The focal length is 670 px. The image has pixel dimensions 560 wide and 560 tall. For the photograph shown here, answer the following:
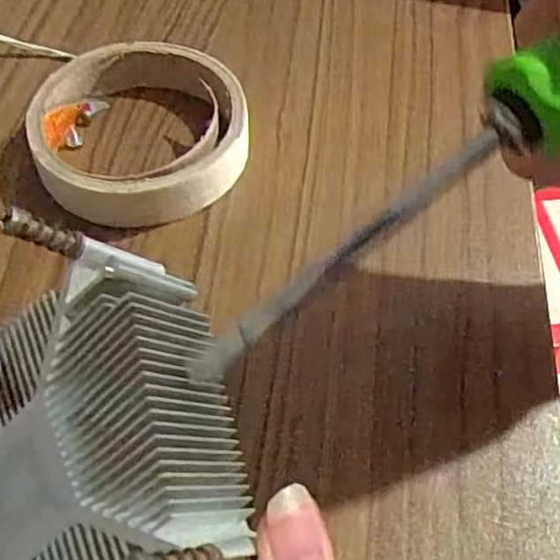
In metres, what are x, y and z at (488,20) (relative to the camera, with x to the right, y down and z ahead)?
(0.107, -0.133, 0.343)

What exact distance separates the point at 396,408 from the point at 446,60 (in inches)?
7.35

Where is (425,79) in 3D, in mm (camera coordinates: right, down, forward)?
(68, -94, 315)

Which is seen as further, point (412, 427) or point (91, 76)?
point (91, 76)

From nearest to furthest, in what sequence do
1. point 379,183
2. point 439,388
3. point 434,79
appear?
point 439,388 → point 379,183 → point 434,79

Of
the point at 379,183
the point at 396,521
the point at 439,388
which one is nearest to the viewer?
the point at 396,521

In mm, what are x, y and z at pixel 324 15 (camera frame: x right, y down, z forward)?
(23, -136, 343)

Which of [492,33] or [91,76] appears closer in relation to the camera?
[91,76]

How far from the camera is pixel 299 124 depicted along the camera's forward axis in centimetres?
29.8

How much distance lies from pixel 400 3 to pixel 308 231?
16.2 centimetres

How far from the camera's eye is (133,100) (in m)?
0.301

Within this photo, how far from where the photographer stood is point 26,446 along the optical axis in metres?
0.144

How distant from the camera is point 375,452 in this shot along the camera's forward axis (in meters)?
0.210

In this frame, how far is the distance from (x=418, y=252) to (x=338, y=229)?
1.26 inches

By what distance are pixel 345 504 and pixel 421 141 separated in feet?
0.537

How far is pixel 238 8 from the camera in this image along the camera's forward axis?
0.350 metres

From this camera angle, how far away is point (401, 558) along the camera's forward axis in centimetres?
19.2

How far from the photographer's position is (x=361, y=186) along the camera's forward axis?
27.7 centimetres

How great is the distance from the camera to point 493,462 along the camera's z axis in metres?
0.208

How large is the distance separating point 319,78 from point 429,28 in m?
0.069

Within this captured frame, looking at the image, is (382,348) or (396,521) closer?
(396,521)

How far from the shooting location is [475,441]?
212 millimetres
